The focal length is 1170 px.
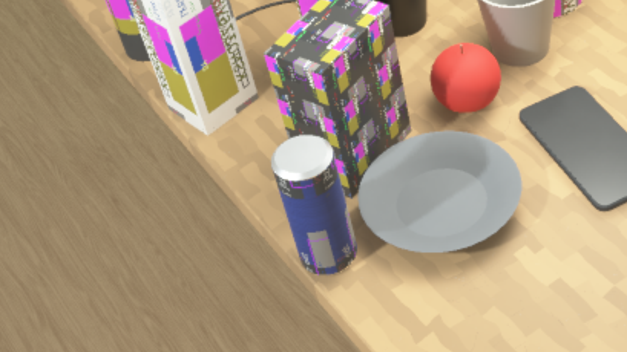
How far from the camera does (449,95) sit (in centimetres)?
113.8

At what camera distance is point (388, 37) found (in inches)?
42.30

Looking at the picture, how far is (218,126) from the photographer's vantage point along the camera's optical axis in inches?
48.26

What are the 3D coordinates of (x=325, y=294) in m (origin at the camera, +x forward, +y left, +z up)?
(1.048, -0.011, -0.106)

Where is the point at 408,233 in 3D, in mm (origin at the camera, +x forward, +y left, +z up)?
(1068, -87, -53)

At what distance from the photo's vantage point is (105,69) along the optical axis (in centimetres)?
252.1

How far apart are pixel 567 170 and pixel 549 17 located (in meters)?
0.178

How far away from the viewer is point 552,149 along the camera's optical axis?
110.5 centimetres

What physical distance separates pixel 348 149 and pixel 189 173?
3.920 feet

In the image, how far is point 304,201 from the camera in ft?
3.238

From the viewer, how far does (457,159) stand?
1119 millimetres

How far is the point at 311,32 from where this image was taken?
1048mm

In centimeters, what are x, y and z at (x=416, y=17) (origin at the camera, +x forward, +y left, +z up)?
(125.8, -11.1, 17.2)

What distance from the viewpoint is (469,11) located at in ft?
4.215
